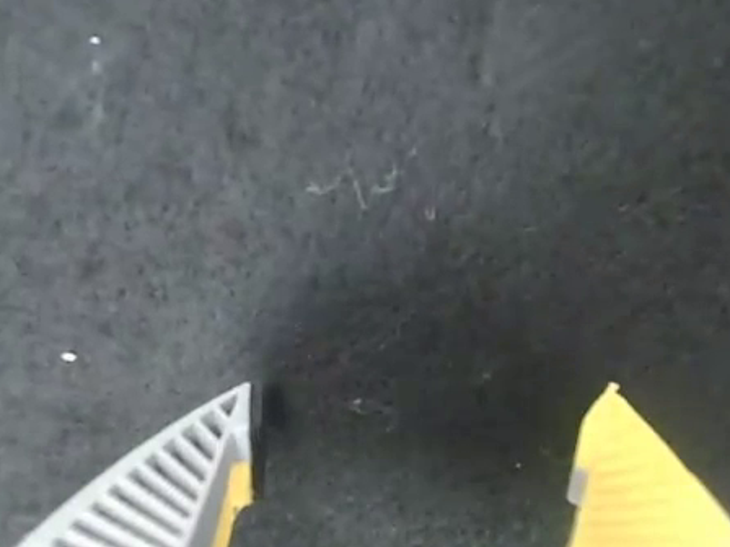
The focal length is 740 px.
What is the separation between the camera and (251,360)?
122mm

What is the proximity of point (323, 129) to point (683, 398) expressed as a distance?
74 mm

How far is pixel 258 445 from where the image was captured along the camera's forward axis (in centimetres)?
11.5

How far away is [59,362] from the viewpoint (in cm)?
12.1

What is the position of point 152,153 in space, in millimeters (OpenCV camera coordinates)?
(-33, -18, 112)

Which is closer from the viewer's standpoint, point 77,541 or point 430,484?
point 77,541

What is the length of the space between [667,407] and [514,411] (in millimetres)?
25

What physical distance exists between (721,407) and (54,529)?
0.346ft

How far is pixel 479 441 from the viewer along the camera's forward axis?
0.420 feet

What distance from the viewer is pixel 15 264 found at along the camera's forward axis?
11.6cm

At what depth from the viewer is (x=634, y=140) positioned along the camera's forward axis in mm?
116

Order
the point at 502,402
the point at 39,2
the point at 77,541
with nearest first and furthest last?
1. the point at 77,541
2. the point at 39,2
3. the point at 502,402

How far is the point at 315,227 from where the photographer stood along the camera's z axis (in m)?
0.116

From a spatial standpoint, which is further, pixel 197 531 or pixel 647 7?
pixel 647 7

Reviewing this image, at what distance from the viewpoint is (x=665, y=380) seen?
12.7 cm

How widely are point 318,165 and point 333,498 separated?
0.059 meters

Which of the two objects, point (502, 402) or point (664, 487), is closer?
point (664, 487)

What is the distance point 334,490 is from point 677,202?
2.86 inches

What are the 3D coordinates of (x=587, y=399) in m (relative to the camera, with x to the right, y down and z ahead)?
(0.037, 0.021, 0.127)

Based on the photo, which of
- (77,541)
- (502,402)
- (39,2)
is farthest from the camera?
(502,402)

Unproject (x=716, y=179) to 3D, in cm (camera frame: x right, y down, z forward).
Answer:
(5.3, -1.4, 11.8)

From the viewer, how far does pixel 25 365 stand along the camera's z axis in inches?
4.75

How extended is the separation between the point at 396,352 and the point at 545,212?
0.032m
